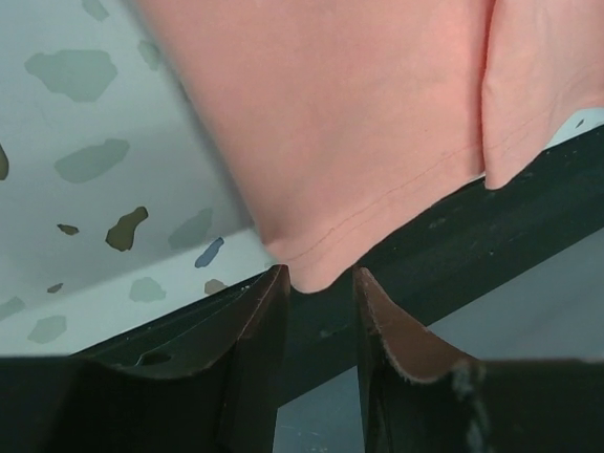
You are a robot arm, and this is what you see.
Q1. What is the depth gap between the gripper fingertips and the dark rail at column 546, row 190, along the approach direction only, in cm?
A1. 10.4 cm

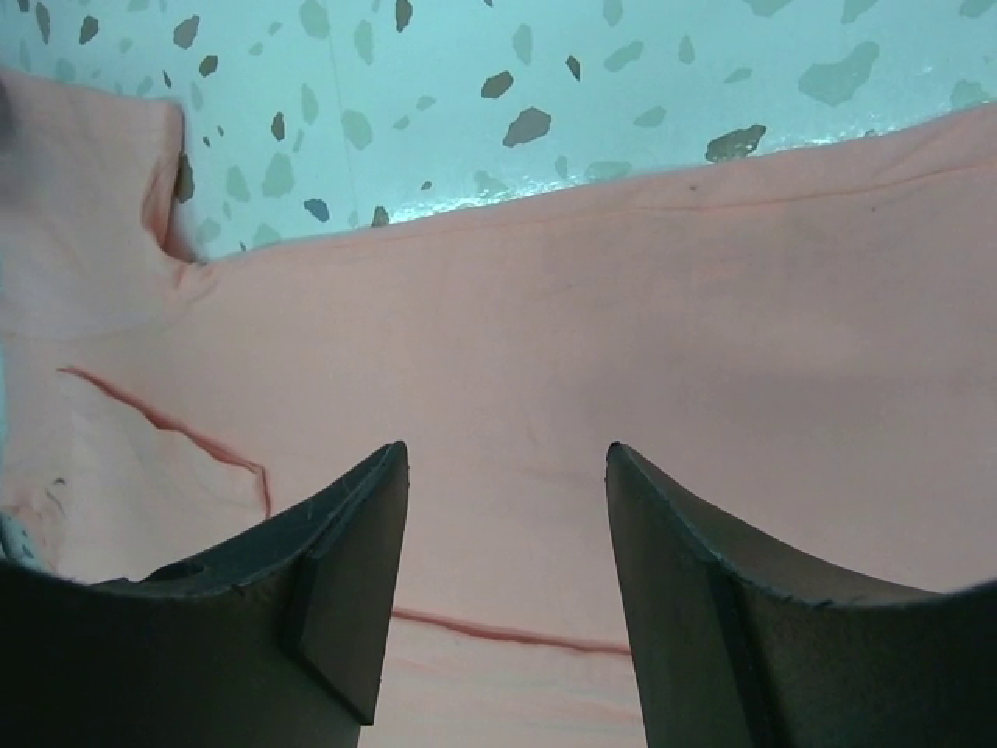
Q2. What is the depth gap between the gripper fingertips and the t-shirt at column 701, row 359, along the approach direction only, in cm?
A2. 6.9 cm

